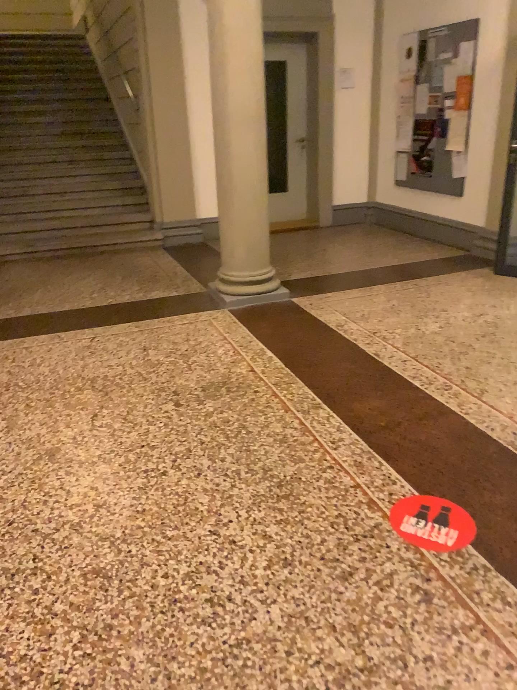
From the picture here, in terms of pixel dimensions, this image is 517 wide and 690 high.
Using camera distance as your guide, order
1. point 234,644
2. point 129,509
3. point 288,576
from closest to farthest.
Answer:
point 234,644 → point 288,576 → point 129,509

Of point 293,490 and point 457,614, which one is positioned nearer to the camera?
point 457,614

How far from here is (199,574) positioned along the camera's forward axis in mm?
1841

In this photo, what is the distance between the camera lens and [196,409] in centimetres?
285

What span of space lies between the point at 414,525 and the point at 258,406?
1057 millimetres

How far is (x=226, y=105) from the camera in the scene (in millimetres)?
3990

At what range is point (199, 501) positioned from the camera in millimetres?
2186

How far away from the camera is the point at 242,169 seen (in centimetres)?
411

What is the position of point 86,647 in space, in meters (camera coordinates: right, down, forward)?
(-0.48, 0.87, 1.60)

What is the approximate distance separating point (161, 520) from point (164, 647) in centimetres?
53

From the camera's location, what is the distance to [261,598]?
5.73 ft

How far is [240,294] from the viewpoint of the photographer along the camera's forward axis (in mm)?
4367

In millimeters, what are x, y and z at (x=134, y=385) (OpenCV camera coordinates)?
(-670, 262, 3115)

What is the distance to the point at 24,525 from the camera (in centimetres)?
209

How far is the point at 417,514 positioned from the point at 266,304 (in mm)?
2479

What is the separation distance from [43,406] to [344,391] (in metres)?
1.56

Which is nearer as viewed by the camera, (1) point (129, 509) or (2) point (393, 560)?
(2) point (393, 560)

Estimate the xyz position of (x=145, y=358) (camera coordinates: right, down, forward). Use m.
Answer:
(-0.68, 0.13, 3.46)

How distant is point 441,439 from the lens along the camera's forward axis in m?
2.54

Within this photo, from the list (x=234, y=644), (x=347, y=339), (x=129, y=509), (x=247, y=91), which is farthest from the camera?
(x=247, y=91)

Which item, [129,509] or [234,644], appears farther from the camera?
[129,509]

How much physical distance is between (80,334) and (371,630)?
112 inches

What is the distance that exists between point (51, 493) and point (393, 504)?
4.36ft
